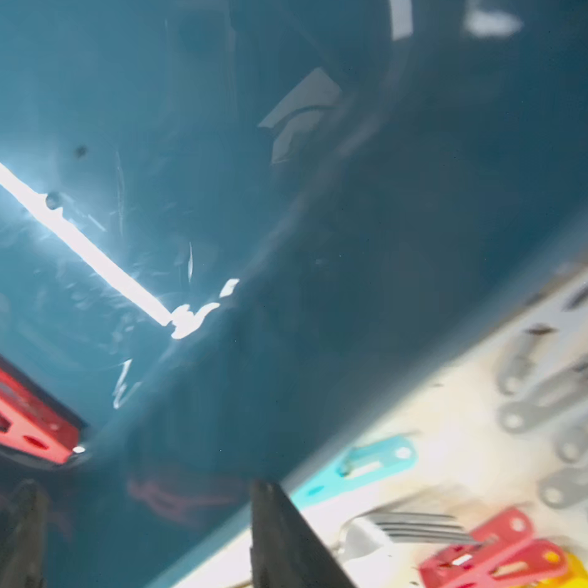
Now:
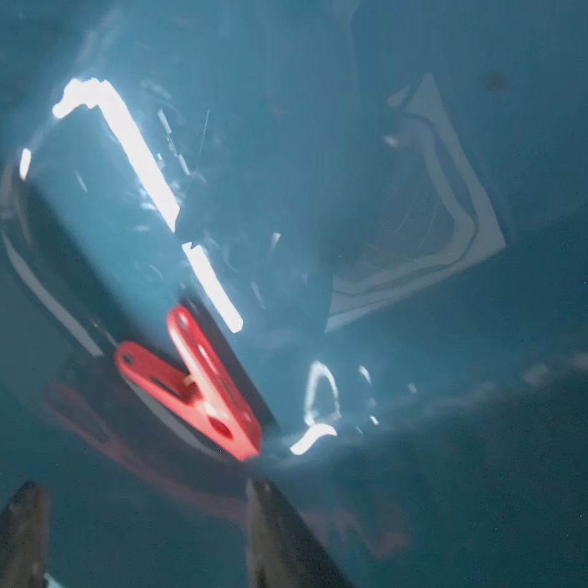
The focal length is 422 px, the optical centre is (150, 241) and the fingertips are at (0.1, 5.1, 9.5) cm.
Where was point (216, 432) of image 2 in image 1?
[34, 447]
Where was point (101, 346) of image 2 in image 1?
out of view
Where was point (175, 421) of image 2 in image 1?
[7, 451]
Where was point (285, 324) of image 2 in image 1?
[76, 345]
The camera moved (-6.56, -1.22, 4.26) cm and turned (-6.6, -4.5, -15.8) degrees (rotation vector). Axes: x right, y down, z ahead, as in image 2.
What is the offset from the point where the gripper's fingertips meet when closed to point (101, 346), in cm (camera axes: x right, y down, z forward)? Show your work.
Same point in image 1: out of view, so can't triangulate
Depth ≈ 14.5 cm
Right of the camera ≈ -1.7 cm
Down from the camera ≈ 3.4 cm
Offset = (right, down, depth) - fingertips = (-1.7, 3.4, 14.5) - (0.1, 5.1, 9.5) = (-1.8, -1.7, 5.0) cm
Would closing now pinch that exact spot? no
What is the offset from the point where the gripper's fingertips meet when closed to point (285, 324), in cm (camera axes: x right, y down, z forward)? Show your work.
Same point in image 1: (76, 345)
Lens distortion: small
With the camera's turn undone = (76, 345) rotated by (6.6, 4.5, 15.8) degrees = (92, 276)
Parallax in x = 92 - 285 = -193 px
Pixels from centre = 92 - 150 = -58 px
Depth = (focal length · move right - pixels from centre · move ahead) / parallax = (422 · (-6.56) - (-58) · 4.26) / (-193) = (-2768.32 - (-247.08)) / (-193) = -2521.24 / (-193) = 13.1 cm
Right of the camera ≈ 4.2 cm
Down from the camera ≈ 2.4 cm
Offset = (right, down, depth) - fingertips = (4.2, 2.4, 13.1) - (0.1, 5.1, 9.5) = (4.1, -2.7, 3.6) cm
Would closing now pinch that exact spot? no
